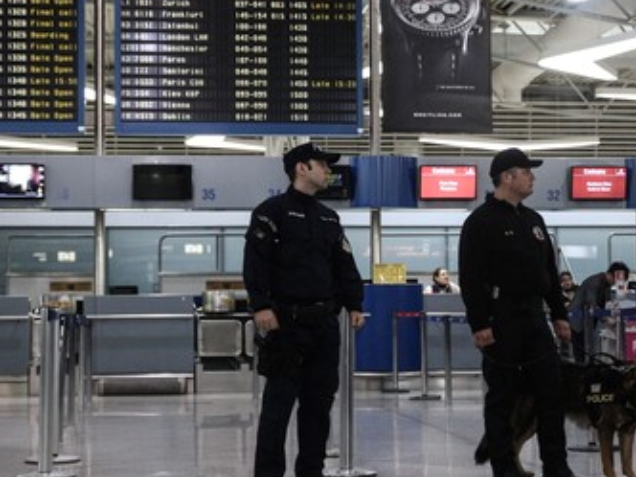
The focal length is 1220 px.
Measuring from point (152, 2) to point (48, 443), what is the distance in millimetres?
5683

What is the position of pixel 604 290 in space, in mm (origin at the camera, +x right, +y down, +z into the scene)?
(2702, 488, 11520)

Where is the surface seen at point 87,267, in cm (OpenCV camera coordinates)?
(-394, 49, 2081)

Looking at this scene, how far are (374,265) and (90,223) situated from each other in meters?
9.61

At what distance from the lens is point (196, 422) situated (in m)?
9.00

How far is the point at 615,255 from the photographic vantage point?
22620 mm

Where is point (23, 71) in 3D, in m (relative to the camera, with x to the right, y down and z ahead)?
(-2.52, -1.43, 10.46)

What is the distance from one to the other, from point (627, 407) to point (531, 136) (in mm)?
21632

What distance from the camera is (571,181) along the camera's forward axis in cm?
1355

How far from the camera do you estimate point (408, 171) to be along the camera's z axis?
41.7 feet

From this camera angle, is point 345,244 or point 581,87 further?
point 581,87

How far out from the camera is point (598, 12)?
17976mm

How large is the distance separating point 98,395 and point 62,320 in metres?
5.63

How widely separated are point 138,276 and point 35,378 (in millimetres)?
9042

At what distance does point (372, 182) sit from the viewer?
12.4m

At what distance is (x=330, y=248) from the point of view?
5211 millimetres

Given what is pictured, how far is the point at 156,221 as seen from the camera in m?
21.5

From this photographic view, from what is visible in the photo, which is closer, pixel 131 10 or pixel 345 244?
pixel 345 244

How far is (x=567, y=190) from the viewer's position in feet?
44.5

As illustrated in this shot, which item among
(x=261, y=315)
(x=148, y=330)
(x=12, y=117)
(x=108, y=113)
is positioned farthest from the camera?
(x=108, y=113)

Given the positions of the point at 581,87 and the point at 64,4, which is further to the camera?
the point at 581,87

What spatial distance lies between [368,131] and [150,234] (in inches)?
364

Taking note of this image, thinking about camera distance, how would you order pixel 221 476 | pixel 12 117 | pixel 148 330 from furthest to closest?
pixel 148 330 → pixel 12 117 → pixel 221 476
